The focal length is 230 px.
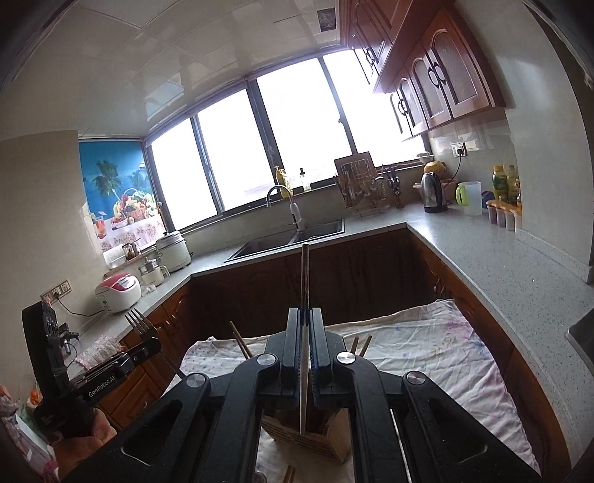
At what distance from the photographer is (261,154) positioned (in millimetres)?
1863

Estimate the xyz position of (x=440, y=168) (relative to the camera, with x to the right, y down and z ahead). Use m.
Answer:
(0.937, -0.583, 1.266)

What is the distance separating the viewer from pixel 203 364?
57.7 cm

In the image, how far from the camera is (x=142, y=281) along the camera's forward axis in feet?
4.562

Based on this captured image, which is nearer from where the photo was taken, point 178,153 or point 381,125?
point 381,125

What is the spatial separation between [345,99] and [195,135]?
4.721 feet

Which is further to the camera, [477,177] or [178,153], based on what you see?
[178,153]

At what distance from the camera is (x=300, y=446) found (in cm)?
26.9

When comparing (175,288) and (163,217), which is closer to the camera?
(175,288)

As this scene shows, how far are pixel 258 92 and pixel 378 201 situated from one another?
1437 millimetres

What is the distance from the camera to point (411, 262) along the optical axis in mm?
1181

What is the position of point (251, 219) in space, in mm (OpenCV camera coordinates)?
(-423, -301, 1871)

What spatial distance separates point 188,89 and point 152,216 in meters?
1.301

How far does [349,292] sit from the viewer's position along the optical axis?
1.327 meters

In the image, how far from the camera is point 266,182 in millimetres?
1943

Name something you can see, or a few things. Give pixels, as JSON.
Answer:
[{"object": "thin metal utensil", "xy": [304, 282]}]

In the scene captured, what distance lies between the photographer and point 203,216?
2.131 m

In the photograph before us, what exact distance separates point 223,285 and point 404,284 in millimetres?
1136
